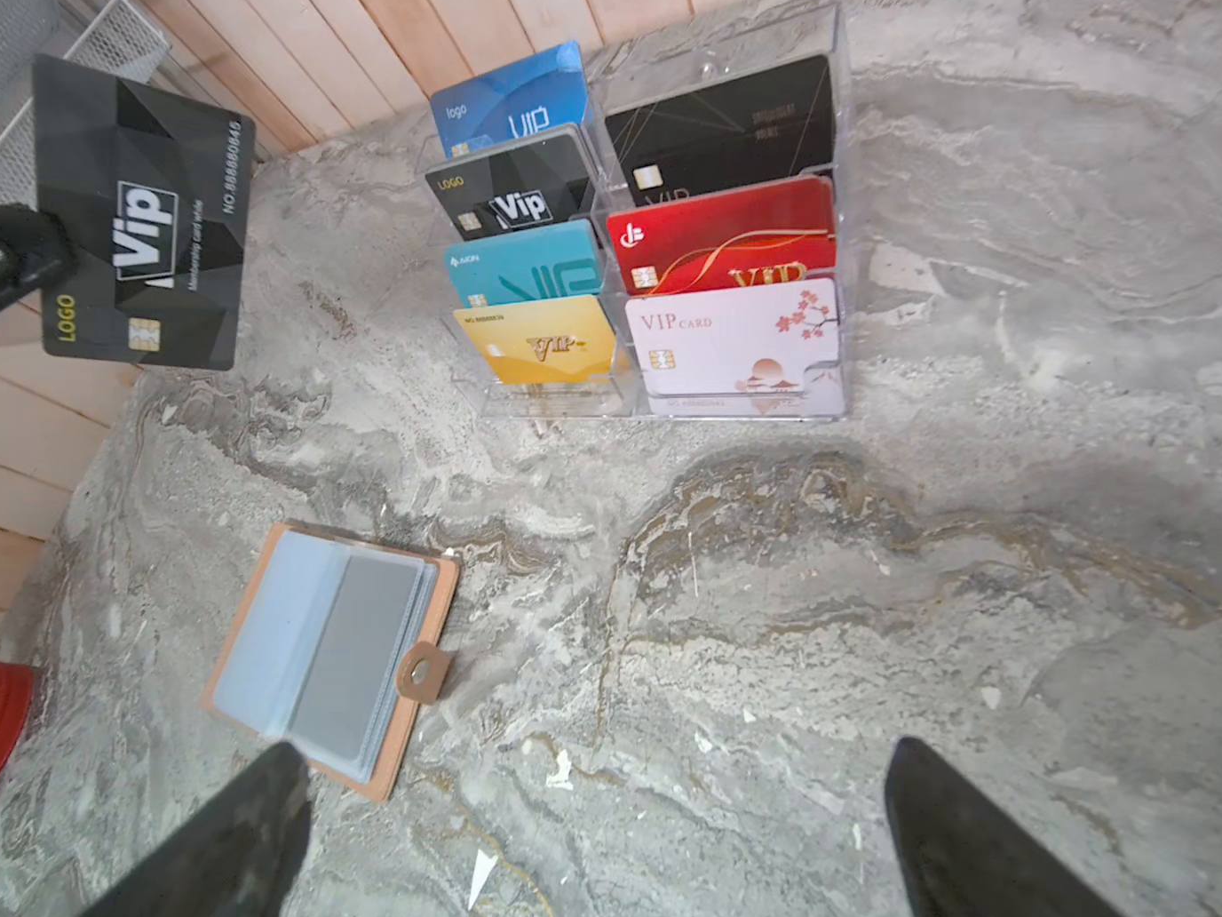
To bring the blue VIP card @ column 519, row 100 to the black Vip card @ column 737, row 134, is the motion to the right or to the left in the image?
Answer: right
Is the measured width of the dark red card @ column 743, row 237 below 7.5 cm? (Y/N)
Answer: Y
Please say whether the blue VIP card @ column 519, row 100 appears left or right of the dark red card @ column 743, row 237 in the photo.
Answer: left
